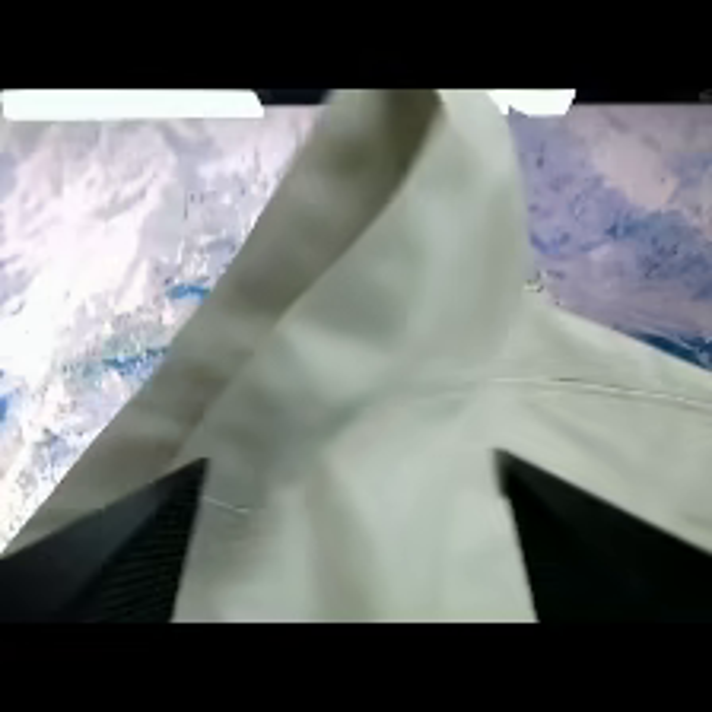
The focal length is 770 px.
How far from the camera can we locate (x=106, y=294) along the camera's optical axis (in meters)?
0.49

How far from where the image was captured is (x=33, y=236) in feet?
1.61

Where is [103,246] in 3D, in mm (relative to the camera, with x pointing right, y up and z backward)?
(-151, 81, -503)

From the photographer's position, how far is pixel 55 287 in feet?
1.57

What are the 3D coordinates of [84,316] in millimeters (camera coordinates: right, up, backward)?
(-153, 32, -473)

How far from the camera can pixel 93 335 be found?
0.47 m

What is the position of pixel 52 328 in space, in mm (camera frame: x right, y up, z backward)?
(-170, 24, -463)

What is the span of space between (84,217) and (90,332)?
0.09m

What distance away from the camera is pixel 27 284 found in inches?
18.66

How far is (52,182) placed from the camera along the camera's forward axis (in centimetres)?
51.8

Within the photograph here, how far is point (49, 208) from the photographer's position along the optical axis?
0.51 metres

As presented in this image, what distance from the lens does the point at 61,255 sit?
0.49 metres

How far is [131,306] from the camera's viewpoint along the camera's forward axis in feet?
1.60
